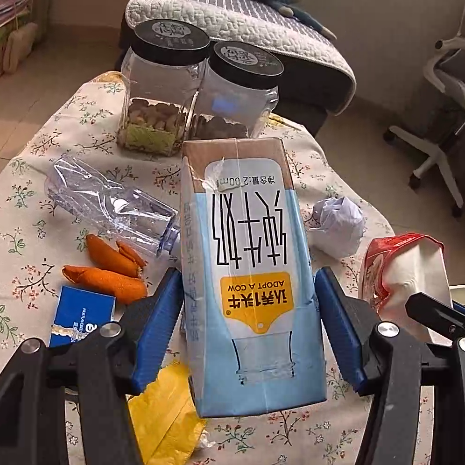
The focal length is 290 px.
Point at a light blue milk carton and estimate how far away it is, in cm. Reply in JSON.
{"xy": [254, 335], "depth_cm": 9.6}
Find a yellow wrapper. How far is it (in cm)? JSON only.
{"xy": [168, 428], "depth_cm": 16.8}
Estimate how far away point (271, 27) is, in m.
0.566
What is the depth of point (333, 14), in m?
1.016
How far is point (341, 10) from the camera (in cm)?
99.7
